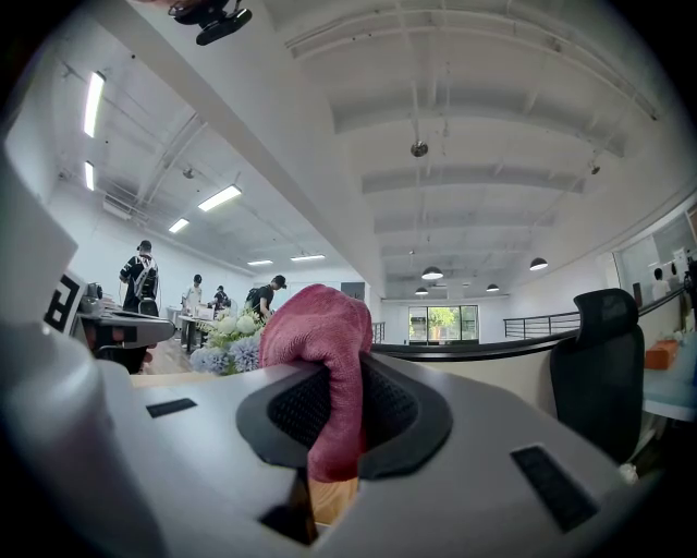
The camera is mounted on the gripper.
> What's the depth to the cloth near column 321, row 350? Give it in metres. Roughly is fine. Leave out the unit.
0.09
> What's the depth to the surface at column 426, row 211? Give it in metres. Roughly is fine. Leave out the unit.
3.65
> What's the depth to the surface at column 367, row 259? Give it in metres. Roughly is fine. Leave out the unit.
3.86
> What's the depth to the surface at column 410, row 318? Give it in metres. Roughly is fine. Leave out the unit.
6.15
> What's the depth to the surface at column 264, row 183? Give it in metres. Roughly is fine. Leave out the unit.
2.97
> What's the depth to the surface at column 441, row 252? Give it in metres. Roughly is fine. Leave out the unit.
4.88
